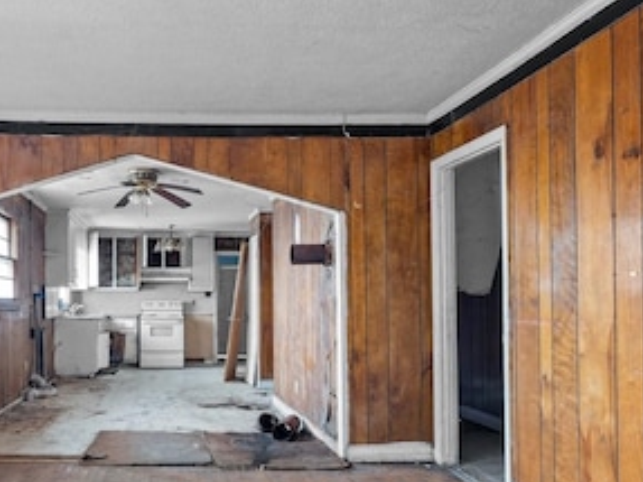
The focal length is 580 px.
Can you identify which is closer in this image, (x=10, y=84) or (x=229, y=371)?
(x=10, y=84)

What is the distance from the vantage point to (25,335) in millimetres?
6033

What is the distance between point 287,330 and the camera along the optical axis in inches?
231

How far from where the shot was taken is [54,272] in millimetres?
7109

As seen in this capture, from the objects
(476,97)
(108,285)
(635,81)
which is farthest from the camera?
(108,285)

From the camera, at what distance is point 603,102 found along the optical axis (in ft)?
9.41

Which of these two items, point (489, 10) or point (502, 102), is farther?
point (502, 102)

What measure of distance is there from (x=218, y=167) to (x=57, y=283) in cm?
430

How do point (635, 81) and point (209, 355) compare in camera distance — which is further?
point (209, 355)

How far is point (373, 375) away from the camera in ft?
13.5

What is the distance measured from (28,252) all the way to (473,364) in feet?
16.1

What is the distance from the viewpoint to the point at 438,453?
4076 millimetres

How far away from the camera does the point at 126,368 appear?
885 cm

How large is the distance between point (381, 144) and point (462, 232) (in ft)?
3.15

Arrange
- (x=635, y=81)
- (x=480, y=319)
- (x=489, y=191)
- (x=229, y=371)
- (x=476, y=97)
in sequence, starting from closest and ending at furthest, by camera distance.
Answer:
(x=635, y=81)
(x=476, y=97)
(x=489, y=191)
(x=480, y=319)
(x=229, y=371)

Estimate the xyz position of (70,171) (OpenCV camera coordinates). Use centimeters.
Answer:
(-172, -48, 373)

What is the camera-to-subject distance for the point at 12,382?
5.34 m

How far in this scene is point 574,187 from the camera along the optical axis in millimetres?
3012

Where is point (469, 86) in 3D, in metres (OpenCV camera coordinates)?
(0.80, -0.89, 3.92)

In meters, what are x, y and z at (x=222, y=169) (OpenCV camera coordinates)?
(-0.72, -0.49, 4.05)

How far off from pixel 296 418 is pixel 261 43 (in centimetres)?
298

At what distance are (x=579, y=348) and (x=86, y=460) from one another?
9.56ft

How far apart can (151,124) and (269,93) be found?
0.85 metres
